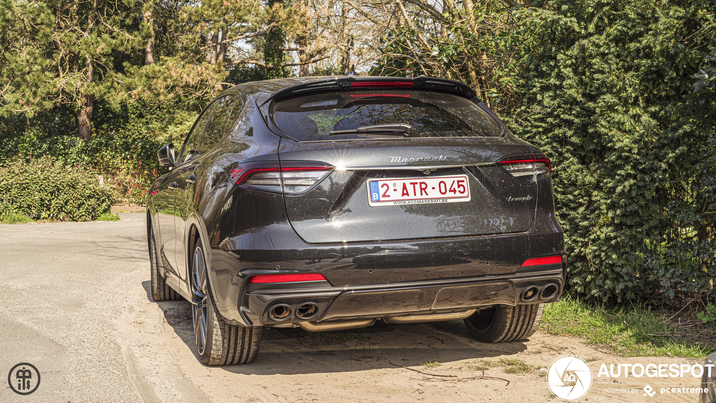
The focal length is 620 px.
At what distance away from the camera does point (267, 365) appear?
4.12 metres

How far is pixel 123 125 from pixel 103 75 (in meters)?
3.55

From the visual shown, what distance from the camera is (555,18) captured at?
523 cm

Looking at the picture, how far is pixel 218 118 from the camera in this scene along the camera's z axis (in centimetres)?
482

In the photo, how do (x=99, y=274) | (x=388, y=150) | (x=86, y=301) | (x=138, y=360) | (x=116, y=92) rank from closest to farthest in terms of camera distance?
(x=388, y=150) → (x=138, y=360) → (x=86, y=301) → (x=99, y=274) → (x=116, y=92)

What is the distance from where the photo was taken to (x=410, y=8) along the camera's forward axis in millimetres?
11344

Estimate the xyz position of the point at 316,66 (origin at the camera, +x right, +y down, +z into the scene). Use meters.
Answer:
(-1.66, -5.39, 24.59)

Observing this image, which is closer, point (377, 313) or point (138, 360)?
point (377, 313)

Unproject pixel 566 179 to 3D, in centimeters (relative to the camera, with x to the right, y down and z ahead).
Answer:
(176, -19, 522)

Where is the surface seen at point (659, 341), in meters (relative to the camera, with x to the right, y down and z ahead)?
(2.18, 1.02, 4.46)

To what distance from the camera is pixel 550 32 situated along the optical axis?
5492 millimetres

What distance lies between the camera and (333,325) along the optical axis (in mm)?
3625

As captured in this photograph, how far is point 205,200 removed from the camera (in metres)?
3.85

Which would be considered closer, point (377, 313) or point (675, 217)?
point (377, 313)

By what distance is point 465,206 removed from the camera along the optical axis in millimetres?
3496

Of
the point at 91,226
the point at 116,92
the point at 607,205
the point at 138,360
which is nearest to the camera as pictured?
the point at 138,360

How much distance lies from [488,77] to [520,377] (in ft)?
17.1

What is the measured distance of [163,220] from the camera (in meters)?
5.32

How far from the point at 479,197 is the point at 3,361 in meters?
3.34

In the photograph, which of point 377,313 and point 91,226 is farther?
point 91,226

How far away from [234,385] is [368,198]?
4.72 feet

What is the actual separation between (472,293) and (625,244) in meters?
2.07

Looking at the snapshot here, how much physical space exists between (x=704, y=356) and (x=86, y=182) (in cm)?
1461
